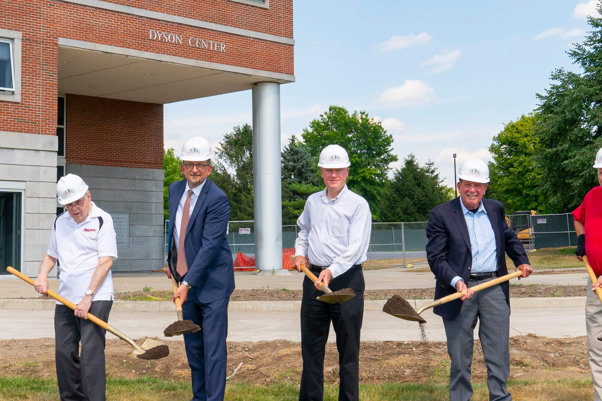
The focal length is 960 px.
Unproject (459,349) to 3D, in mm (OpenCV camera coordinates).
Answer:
(1094, 1026, 6810)

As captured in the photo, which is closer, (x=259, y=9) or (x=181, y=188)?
(x=181, y=188)

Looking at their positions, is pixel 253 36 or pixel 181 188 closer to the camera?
pixel 181 188

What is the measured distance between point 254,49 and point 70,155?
6.77 metres

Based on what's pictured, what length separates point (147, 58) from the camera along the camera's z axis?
2462 cm

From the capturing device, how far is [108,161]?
1185 inches

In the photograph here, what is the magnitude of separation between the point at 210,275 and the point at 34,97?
17.1 metres

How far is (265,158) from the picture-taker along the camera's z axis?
2763cm

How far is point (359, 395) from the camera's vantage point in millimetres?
7895

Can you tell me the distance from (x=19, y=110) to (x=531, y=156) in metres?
32.3

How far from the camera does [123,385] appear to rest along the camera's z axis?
8.66 meters

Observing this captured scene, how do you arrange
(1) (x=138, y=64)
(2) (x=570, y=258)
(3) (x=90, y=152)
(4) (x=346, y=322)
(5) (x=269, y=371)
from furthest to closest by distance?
(2) (x=570, y=258) > (3) (x=90, y=152) > (1) (x=138, y=64) > (5) (x=269, y=371) > (4) (x=346, y=322)

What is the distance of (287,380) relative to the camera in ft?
29.2

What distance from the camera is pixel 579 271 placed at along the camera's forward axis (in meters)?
26.0

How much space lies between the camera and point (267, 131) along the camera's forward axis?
91.4 feet

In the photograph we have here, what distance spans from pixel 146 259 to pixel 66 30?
33.9 ft

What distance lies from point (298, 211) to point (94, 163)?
3791 centimetres

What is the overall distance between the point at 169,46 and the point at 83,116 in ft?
19.3

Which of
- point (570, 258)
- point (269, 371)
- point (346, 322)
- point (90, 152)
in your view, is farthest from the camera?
point (570, 258)

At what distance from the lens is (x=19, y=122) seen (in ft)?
73.4

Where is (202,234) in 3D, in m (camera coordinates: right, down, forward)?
(-0.68, 0.24, 6.70)

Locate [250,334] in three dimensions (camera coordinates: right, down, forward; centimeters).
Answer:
(-65, 170, 1233)

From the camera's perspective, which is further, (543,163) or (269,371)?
(543,163)
